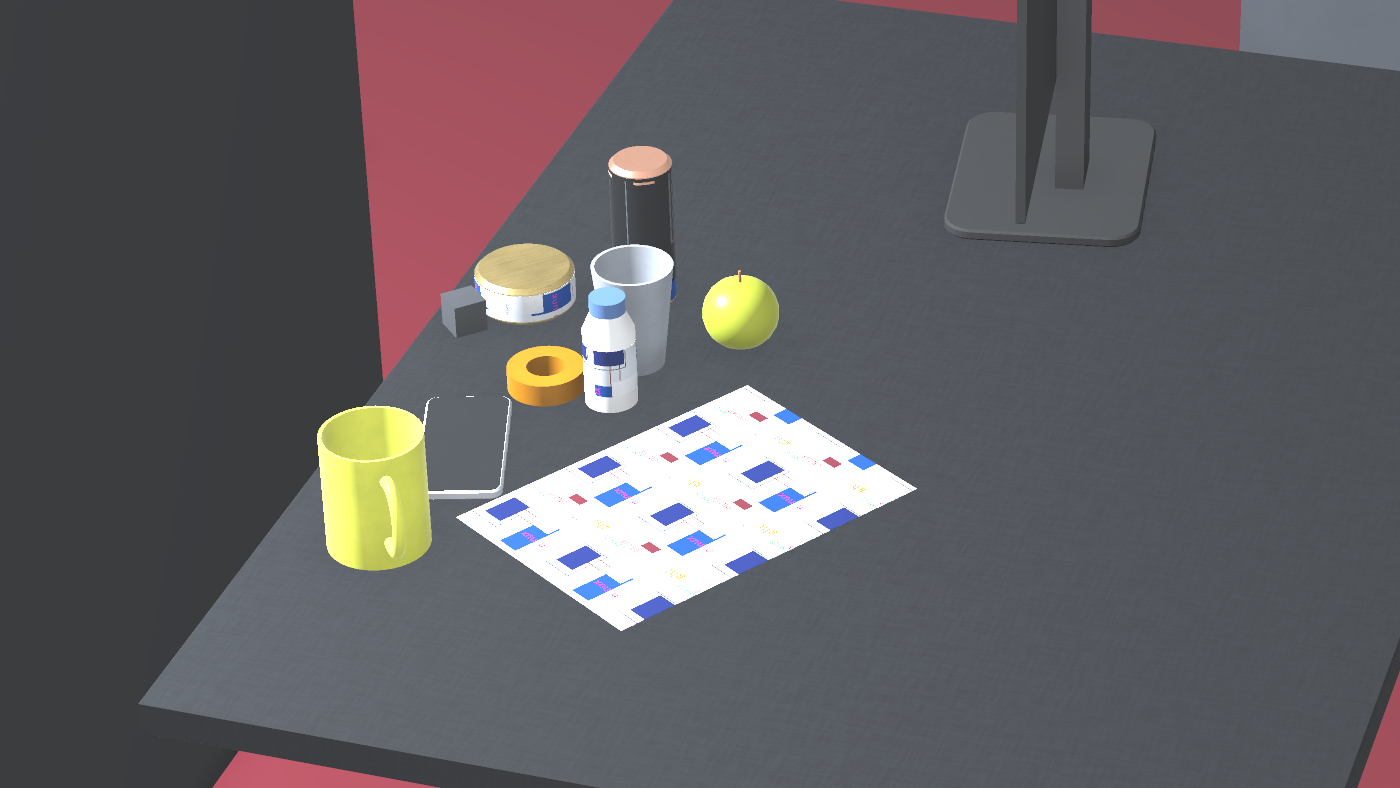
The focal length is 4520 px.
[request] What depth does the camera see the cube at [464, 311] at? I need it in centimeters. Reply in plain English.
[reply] 377 cm.
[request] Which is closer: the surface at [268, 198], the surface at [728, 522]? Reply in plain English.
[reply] The surface at [728, 522], by the look of it.
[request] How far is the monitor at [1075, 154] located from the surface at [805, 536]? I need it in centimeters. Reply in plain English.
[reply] My estimate is 58 cm.
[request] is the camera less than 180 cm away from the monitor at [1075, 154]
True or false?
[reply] False.
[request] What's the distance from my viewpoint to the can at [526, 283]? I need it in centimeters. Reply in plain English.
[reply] I'd say 379 cm.
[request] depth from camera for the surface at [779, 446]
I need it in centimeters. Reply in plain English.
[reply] 362 cm or so.
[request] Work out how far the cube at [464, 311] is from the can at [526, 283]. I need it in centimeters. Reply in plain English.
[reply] Roughly 6 cm in a straight line.
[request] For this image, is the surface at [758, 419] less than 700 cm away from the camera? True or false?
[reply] True.
